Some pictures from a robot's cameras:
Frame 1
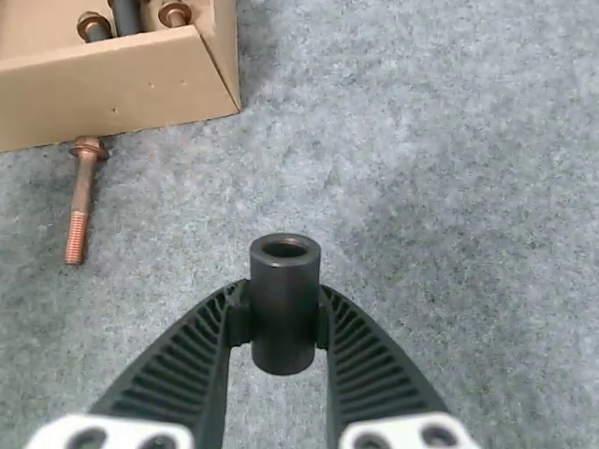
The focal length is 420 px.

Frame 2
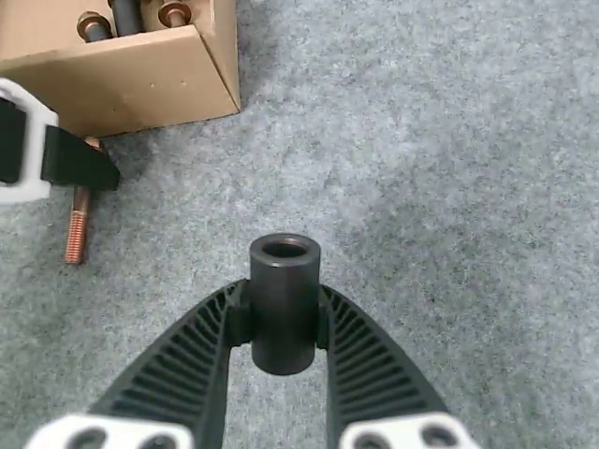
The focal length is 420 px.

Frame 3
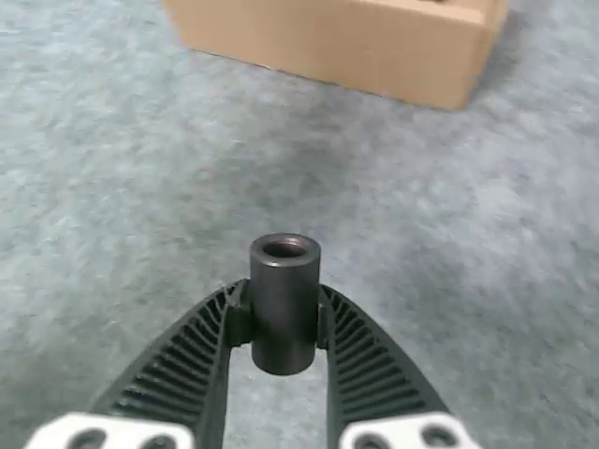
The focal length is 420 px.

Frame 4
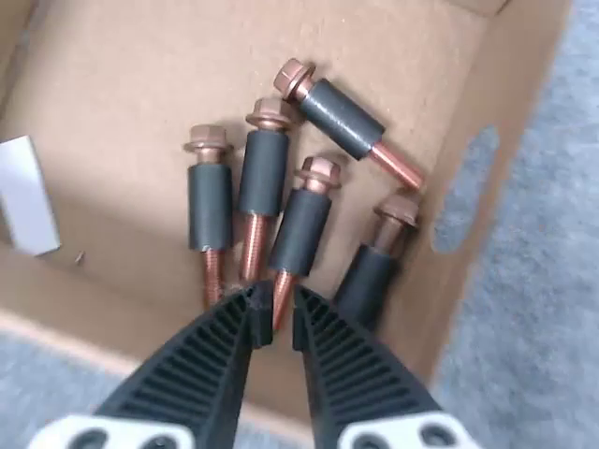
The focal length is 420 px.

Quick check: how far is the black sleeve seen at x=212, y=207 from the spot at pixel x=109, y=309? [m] About 0.052 metres.
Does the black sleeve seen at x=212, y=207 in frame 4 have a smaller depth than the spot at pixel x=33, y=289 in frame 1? Yes.
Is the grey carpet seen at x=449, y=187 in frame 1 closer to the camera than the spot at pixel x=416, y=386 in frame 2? No.
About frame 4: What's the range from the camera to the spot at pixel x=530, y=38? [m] About 0.143 metres.
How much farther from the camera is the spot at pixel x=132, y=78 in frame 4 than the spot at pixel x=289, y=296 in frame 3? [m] 0.071 metres.
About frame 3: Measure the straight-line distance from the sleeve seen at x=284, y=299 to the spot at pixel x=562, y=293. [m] About 0.162 metres.
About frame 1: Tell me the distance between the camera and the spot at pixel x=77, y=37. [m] About 0.292 metres.
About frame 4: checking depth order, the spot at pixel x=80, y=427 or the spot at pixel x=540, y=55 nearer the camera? The spot at pixel x=80, y=427.
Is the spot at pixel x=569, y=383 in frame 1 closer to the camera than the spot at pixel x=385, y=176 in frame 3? Yes.
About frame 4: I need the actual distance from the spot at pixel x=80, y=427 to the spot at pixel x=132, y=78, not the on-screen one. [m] About 0.152 metres.
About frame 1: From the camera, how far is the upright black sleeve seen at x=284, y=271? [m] About 0.103 metres.
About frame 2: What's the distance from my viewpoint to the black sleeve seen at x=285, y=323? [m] About 0.107 metres.
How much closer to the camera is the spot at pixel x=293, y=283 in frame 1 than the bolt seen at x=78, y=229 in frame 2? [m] 0.133 metres.
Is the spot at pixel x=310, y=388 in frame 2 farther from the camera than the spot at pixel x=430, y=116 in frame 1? No.
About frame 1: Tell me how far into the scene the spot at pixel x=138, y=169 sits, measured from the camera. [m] About 0.253 metres.
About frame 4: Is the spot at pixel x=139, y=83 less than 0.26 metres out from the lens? Yes.
